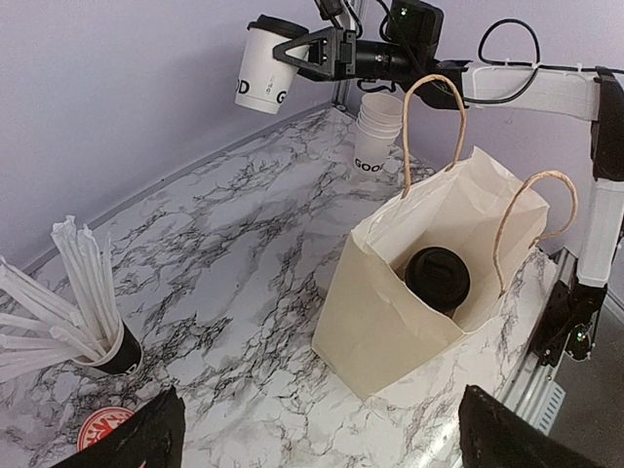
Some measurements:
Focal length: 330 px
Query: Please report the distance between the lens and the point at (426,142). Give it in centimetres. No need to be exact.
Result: 78 cm
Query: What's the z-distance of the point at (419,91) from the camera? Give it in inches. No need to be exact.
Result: 16 in
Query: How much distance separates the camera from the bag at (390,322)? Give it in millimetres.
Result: 256 mm
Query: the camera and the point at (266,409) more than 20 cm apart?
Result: yes
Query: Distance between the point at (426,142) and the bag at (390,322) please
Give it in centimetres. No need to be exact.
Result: 65 cm
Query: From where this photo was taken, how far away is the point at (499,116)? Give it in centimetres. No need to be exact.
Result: 61 cm
